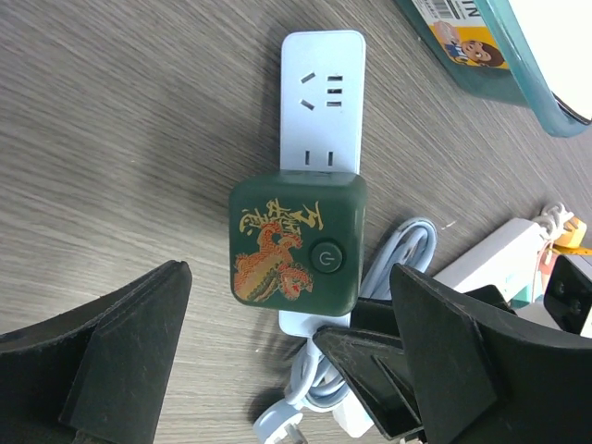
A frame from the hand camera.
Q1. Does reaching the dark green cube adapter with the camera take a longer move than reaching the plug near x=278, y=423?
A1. no

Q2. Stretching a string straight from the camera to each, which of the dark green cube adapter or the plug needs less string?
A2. the dark green cube adapter

